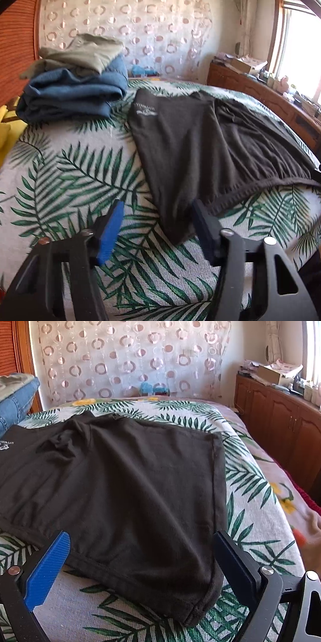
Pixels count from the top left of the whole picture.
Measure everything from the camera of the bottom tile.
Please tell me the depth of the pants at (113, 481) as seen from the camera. ~193 millimeters
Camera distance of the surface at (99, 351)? ~1575 millimeters
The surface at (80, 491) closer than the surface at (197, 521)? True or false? false
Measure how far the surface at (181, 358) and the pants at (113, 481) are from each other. ~1973 millimeters
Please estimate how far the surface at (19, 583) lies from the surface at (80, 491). ~135 millimeters
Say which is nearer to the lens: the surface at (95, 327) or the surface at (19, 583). the surface at (19, 583)
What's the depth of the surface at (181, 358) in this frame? ~1644 millimeters
